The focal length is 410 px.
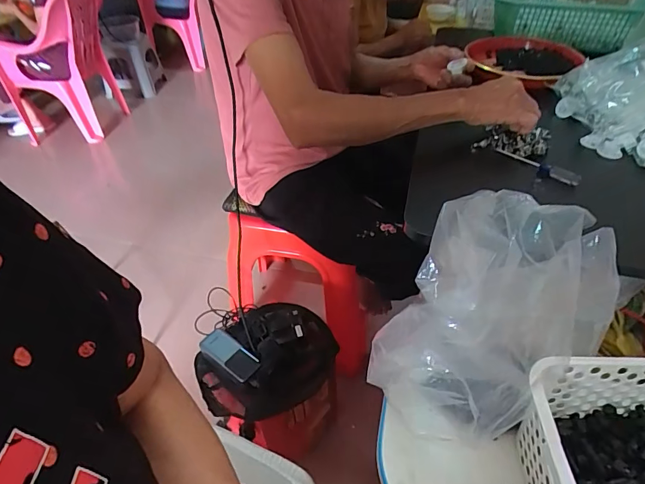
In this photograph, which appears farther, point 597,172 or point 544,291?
point 597,172

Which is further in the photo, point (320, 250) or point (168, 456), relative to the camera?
point (320, 250)

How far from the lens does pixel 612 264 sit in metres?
0.355

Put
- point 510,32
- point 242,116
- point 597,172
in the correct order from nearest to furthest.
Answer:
point 597,172 < point 242,116 < point 510,32

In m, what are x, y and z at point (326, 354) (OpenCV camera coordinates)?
(0.007, 0.223, 0.820)

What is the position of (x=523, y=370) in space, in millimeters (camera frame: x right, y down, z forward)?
(187, 119, 385)

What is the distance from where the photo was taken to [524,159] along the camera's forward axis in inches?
24.56

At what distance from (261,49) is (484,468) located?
599 millimetres

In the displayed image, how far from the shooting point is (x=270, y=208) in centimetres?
85.2

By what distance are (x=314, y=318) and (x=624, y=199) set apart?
23.05 inches

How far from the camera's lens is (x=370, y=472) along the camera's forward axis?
3.422 ft

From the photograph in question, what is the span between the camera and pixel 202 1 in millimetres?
795

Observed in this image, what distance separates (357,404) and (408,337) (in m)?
0.806

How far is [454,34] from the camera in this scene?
1.323 metres

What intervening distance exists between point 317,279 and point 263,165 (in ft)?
2.174

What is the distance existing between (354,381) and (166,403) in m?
0.802

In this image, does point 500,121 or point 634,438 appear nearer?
point 634,438

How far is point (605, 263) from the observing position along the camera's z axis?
35.5 cm

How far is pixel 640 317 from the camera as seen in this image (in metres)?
0.541

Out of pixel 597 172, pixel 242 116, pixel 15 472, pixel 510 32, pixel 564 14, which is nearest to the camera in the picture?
pixel 15 472

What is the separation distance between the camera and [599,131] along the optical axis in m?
0.666

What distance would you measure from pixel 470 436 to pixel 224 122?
29.86 inches

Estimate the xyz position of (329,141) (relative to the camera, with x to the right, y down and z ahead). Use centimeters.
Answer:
(1.1, -14.6, 60.5)
